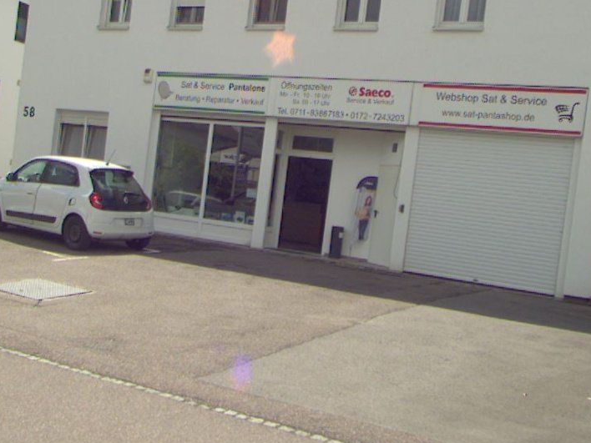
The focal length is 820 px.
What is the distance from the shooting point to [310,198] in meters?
26.0

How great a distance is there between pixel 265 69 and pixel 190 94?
1.96m

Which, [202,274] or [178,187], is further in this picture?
[178,187]

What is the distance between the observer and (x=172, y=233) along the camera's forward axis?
1899 centimetres

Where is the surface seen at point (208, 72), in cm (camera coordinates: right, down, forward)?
(-198, -320, 1841)

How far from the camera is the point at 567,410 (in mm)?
7043

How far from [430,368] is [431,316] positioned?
3.01 meters

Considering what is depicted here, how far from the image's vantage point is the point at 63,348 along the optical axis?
7.47 m

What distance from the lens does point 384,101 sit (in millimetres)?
16567

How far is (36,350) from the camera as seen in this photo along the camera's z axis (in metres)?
7.28

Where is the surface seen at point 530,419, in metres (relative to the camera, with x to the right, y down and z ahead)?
(1.85, 1.51, 6.70)

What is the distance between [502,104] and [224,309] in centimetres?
775

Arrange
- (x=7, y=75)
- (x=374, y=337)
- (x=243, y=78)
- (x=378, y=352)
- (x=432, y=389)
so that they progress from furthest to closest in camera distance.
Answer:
(x=7, y=75) > (x=243, y=78) > (x=374, y=337) > (x=378, y=352) > (x=432, y=389)

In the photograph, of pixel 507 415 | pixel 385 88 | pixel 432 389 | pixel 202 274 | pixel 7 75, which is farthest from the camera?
pixel 7 75

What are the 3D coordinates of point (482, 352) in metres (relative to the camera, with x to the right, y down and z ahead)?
(2.00, 1.36, 9.09)

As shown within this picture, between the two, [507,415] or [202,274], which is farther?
[202,274]

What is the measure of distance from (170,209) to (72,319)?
35.3 feet

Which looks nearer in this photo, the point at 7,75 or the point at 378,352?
the point at 378,352

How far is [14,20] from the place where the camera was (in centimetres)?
2823

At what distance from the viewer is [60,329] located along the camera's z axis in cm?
824

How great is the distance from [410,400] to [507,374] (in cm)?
160

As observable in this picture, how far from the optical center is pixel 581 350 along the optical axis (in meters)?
9.73

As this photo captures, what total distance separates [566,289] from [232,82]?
8.04 m
